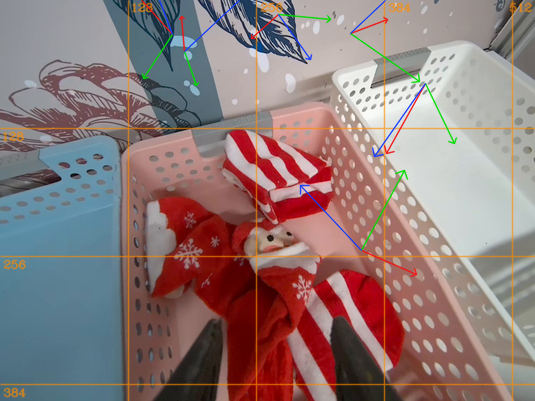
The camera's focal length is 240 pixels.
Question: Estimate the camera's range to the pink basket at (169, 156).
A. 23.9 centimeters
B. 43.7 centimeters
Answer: A.

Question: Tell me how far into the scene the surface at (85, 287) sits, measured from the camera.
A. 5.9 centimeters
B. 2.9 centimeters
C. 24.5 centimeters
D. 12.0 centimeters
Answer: C.

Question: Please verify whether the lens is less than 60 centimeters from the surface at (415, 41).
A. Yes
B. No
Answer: A.

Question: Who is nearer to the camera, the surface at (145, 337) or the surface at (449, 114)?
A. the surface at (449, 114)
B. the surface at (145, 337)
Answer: B.

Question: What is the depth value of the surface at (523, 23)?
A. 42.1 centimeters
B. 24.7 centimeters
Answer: A.

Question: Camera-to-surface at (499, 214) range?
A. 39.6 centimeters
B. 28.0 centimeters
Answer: B.

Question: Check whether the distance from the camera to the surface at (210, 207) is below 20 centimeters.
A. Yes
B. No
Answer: B.

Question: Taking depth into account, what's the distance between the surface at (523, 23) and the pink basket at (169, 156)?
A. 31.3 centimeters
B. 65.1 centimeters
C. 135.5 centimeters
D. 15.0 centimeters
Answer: B.

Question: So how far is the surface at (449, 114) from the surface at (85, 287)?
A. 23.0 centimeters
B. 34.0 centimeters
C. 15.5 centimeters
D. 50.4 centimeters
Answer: D.

